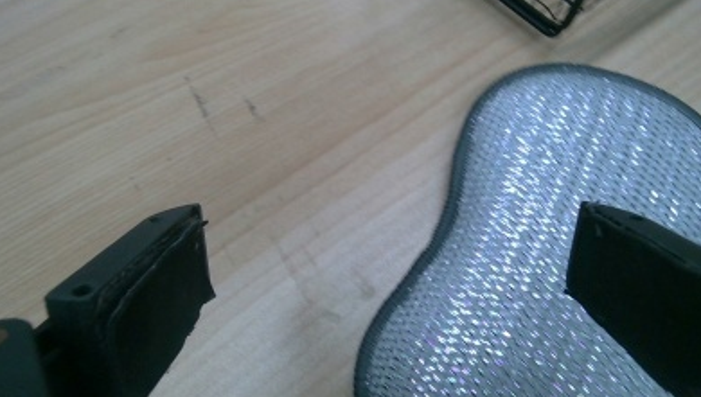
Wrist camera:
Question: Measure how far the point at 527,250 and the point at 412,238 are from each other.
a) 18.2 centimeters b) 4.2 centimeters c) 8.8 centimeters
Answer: b)

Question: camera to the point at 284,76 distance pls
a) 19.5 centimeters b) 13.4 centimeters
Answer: a)

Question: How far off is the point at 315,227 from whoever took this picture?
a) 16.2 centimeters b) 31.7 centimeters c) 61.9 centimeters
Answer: a)

